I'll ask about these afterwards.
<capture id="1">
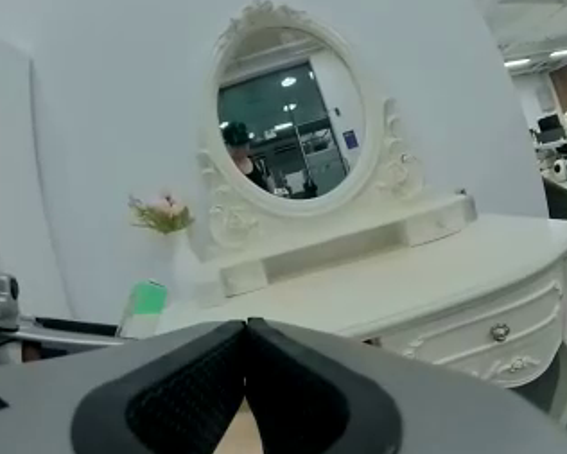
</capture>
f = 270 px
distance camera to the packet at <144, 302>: 19.1 cm
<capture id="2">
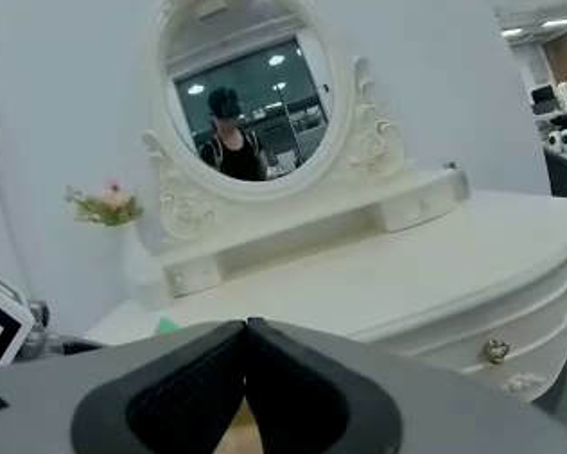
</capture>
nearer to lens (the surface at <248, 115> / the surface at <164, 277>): The surface at <164, 277>
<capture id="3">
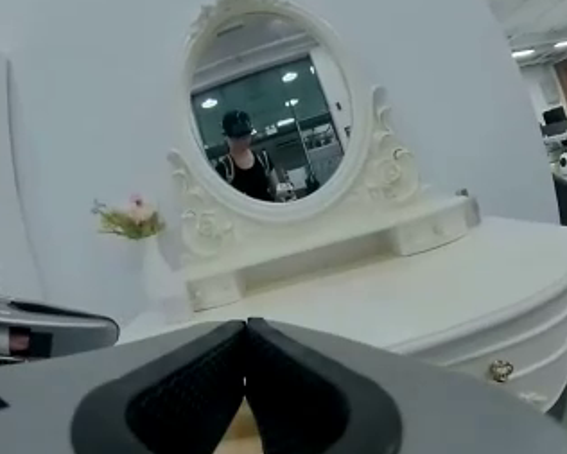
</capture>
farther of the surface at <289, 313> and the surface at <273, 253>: The surface at <273, 253>
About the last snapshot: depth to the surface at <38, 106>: 68.9 cm
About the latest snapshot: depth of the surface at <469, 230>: 59.2 cm
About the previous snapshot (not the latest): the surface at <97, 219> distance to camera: 59.4 cm
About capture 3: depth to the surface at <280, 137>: 70.6 cm
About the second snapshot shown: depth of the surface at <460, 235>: 43.7 cm
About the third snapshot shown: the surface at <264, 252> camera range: 64.7 cm
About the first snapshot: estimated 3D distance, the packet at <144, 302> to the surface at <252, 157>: 65.8 cm
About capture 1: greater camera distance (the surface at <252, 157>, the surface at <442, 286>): The surface at <252, 157>
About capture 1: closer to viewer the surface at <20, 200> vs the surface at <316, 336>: The surface at <316, 336>
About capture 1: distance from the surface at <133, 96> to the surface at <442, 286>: 99.1 cm
